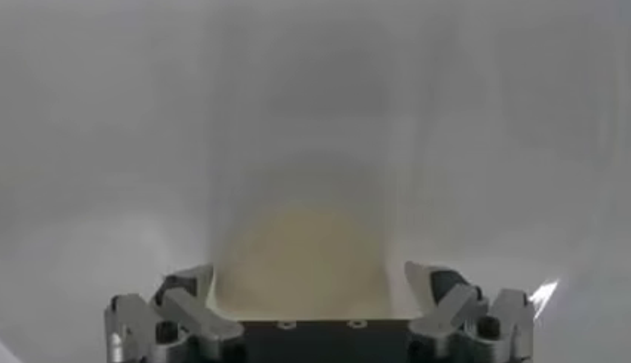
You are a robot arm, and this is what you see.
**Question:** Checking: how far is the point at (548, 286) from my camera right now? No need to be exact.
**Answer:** 26 cm

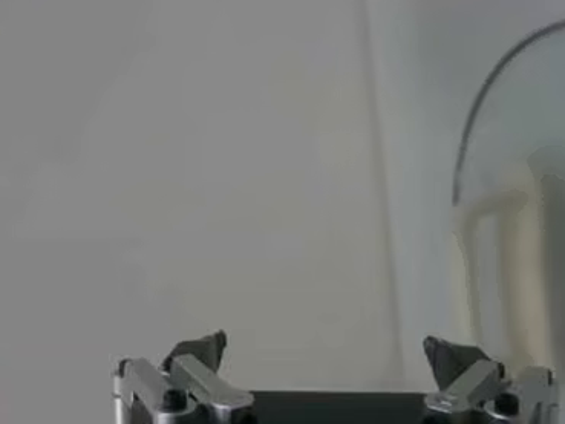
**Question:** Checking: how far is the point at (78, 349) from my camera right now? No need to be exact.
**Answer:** 64 cm

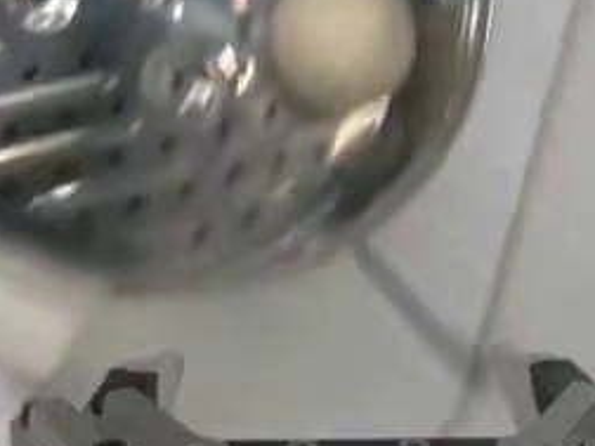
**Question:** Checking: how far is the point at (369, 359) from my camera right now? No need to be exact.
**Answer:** 56 cm

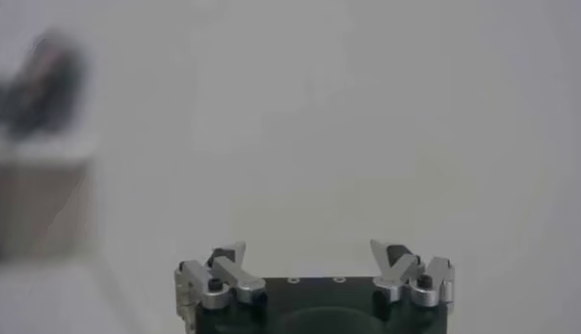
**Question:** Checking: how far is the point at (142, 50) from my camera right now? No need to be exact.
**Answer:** 80 cm

